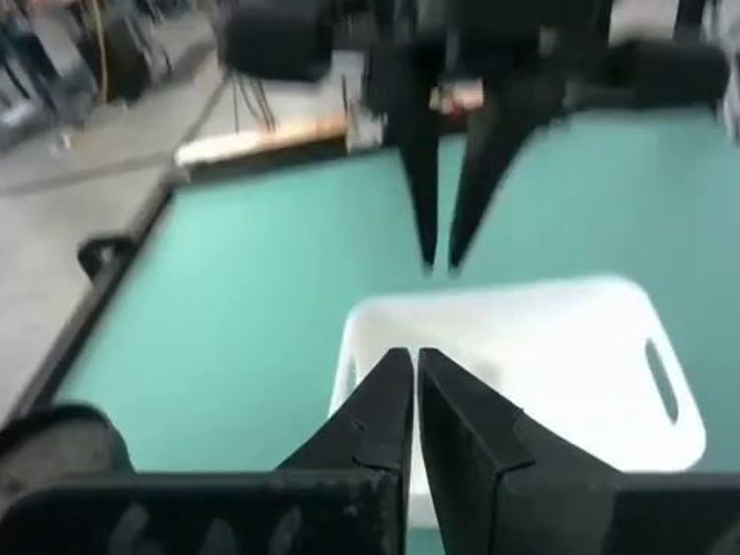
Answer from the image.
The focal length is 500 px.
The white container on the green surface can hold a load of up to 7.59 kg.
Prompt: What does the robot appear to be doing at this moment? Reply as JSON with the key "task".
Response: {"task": "holding its open, empty grippers over the work area"}

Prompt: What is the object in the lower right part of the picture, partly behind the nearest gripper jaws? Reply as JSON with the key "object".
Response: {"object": "white tray with handle cutouts"}

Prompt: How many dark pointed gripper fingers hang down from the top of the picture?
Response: Two fingers

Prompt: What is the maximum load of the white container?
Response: 7.59 kg

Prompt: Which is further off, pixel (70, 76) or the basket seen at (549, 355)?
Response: Pixel (70, 76).

